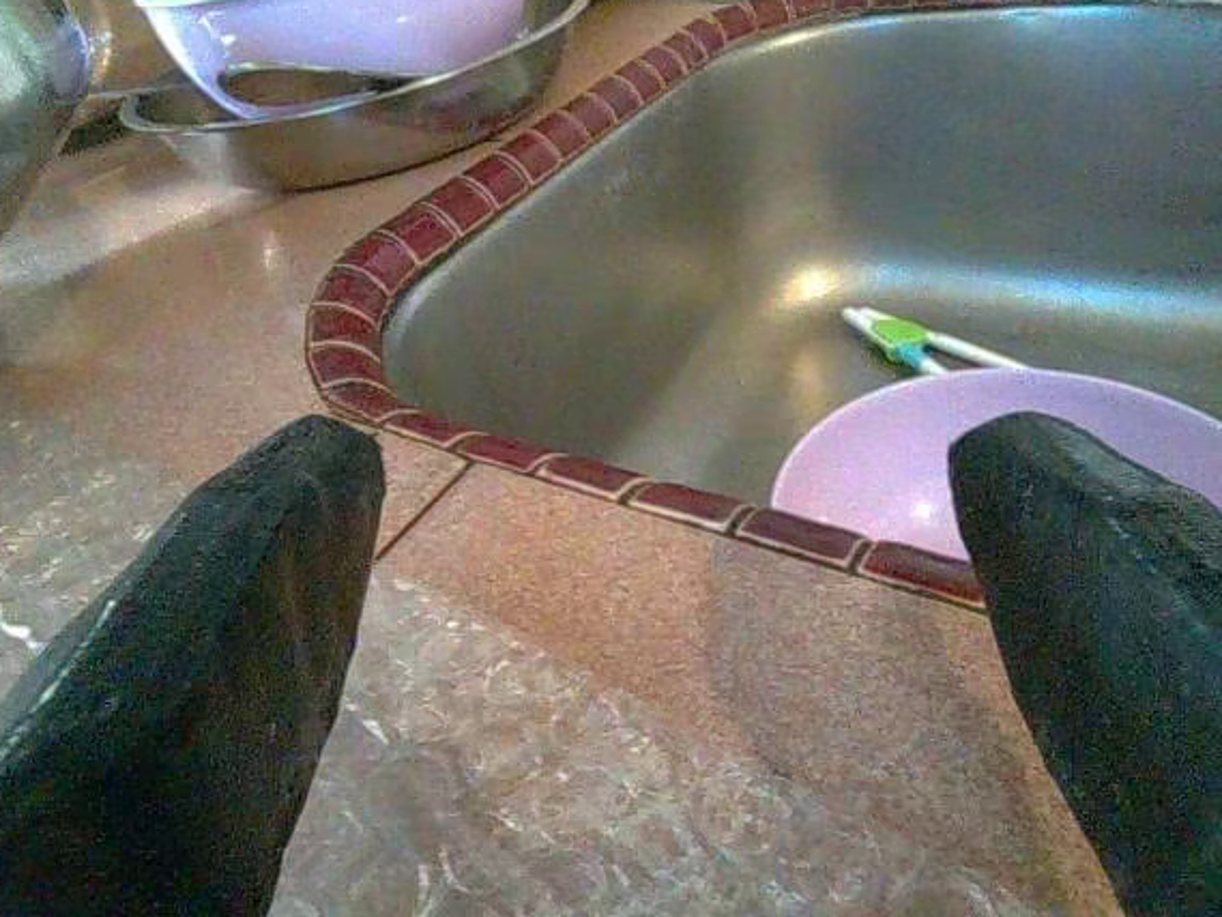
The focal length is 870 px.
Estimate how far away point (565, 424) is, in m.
0.317
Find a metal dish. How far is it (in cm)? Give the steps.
Location: (348, 138)
Edges: (176, 152), (564, 46)
Span in the image = √((564 - 176)² + (152 - 46)²) = 402 px
Real span ≈ 13.5 cm
Distance from the camera = focal length × real span / span in the image = 870 × 13.5 / 402 = 29.2 cm
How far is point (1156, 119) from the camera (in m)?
0.342
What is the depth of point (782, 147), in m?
0.397
